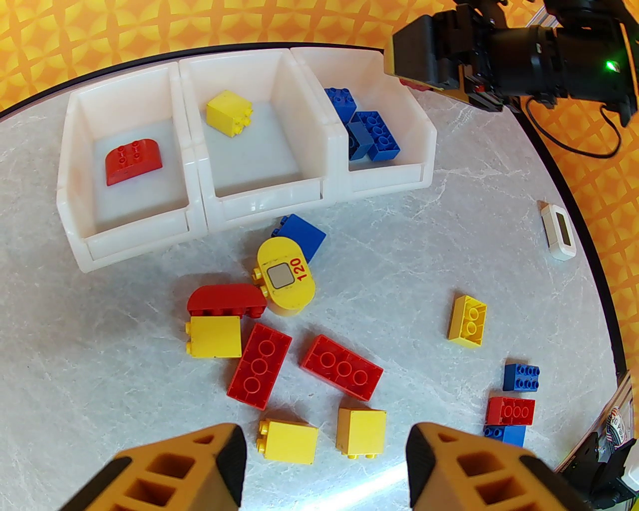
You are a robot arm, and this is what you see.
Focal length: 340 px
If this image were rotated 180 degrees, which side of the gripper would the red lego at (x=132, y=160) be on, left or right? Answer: Right
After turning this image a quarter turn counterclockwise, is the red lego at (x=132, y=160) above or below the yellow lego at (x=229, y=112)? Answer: Below
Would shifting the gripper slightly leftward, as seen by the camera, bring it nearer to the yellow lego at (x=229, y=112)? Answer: Yes
